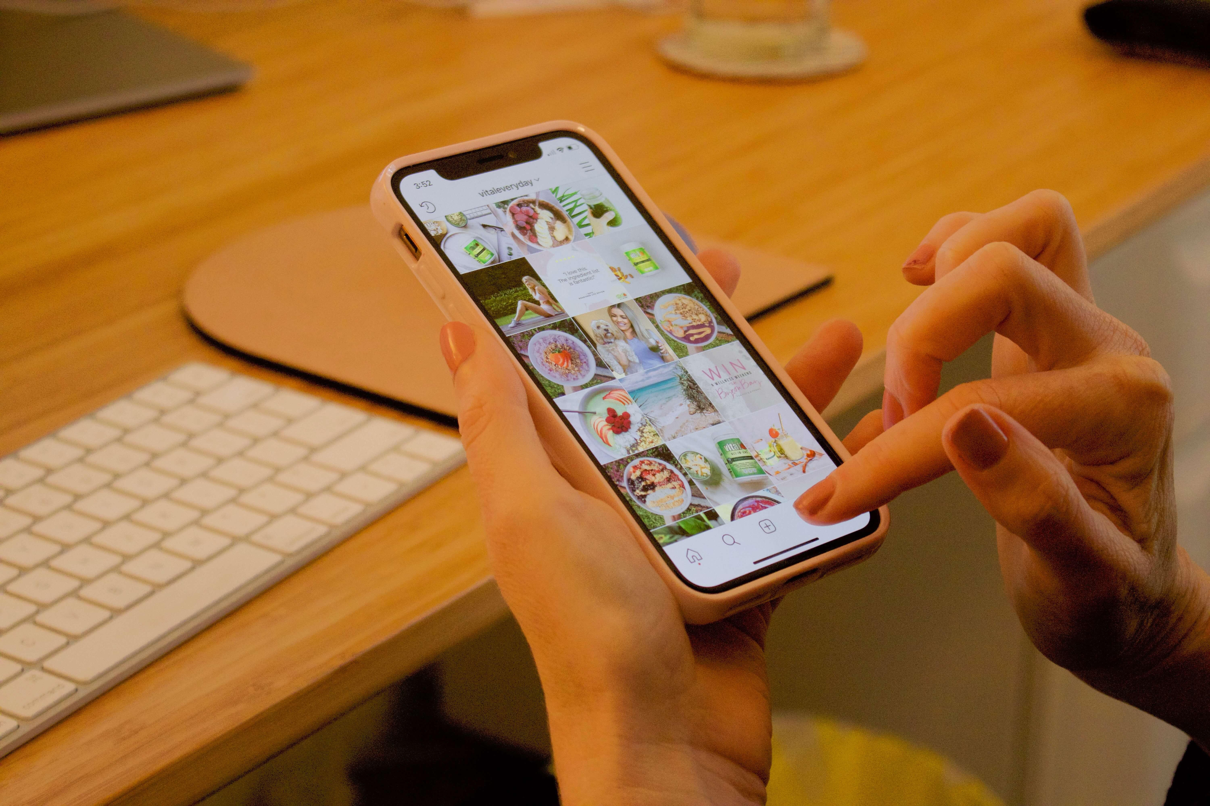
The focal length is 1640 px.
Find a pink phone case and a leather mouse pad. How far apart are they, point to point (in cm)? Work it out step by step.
Pink phone case: at (555, 425), depth ~ 41.0 cm
Leather mouse pad: at (373, 302), depth ~ 52.7 cm
Offset across the image ~ 7.3 cm
Depth offset = 52.7 - 41.0 = 11.7 cm
Total distance = sqrt(offset across the image**2 + depth offset**2) = sqrt(7.3**2 + 11.7**2) = 13.8 cm
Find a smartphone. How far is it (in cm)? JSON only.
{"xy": [628, 360], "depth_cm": 43.2}
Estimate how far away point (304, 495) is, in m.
0.434
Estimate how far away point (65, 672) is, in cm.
37.9
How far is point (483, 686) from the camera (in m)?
0.648
